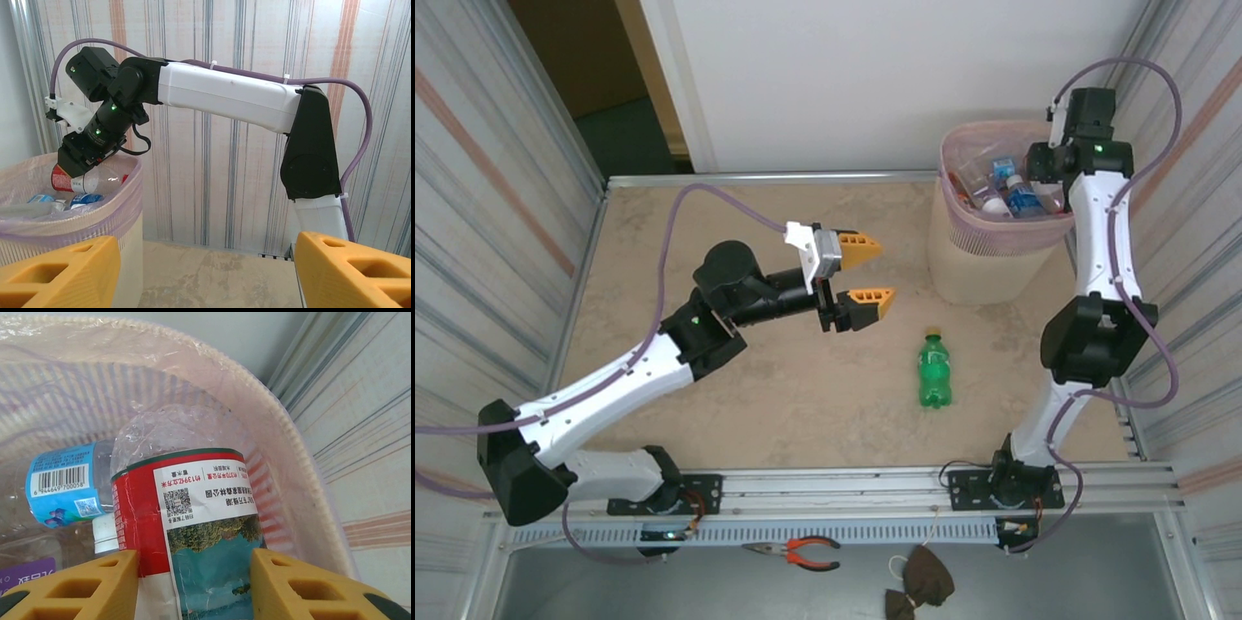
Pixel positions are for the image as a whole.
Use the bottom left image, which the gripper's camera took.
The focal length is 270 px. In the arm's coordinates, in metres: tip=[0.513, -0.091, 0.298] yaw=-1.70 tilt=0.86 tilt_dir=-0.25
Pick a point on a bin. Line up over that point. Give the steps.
Bin: at (276, 421)
Spot straight below the gripper: (195, 562)
Error right in the picture ≈ 0.029 m
Error up in the picture ≈ 0.050 m
Picture right, in the arm's axes = (cos(yaw), sin(yaw)) = (cos(-1.70), sin(-1.70)) = (-0.129, -0.992)
Picture up, in the arm's axes = (-sin(yaw), cos(yaw)) = (0.992, -0.129)
Move = error right · picture right + error up · picture up = 0.029 · (-0.129, -0.992) + 0.050 · (0.992, -0.129) = (0.046, -0.035) m
Goal = tip + move = (0.513, -0.091) + (0.046, -0.035) = (0.559, -0.126) m
Length of the move = √(0.046² + (-0.035)²) = 0.058 m
Lined up before the move (within 0.02 m)? 0.058 ≥ 0.02, so no
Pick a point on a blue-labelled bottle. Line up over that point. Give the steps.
Blue-labelled bottle: at (63, 485)
Spot straight below the gripper: (195, 562)
Error right in the picture ≈ -0.064 m
Error up in the picture ≈ 0.039 m
Picture right, in the arm's axes = (cos(yaw), sin(yaw)) = (cos(-1.70), sin(-1.70)) = (-0.129, -0.992)
Picture up, in the arm's axes = (-sin(yaw), cos(yaw)) = (0.992, -0.129)
Move = error right · picture right + error up · picture up = -0.064 · (-0.129, -0.992) + 0.039 · (0.992, -0.129) = (0.047, 0.058) m
Goal = tip + move = (0.513, -0.091) + (0.047, 0.058) = (0.560, -0.033) m
Length of the move = √(0.047² + 0.058²) = 0.075 m
Lined up before the move (within 0.02 m)? 0.075 ≥ 0.02, so no
